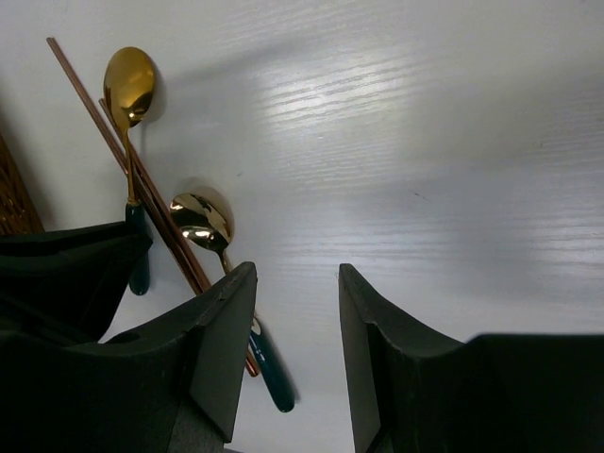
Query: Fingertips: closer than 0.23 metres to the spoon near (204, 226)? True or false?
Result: true
